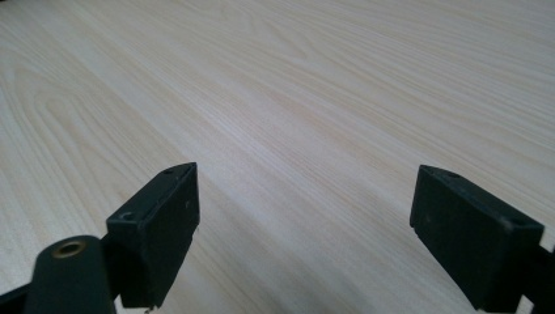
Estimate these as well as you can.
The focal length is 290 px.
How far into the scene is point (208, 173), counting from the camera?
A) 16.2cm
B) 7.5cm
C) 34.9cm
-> A
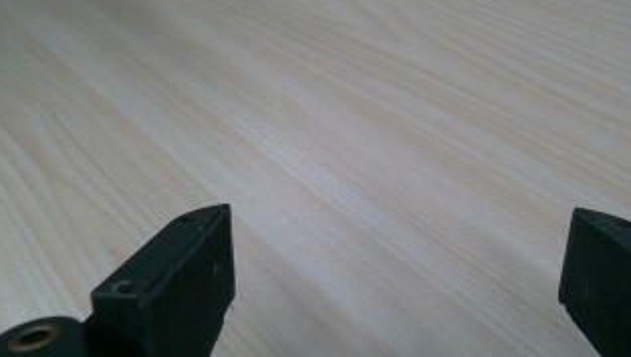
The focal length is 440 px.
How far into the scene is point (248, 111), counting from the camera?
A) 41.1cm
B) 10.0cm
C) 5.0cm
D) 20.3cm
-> D
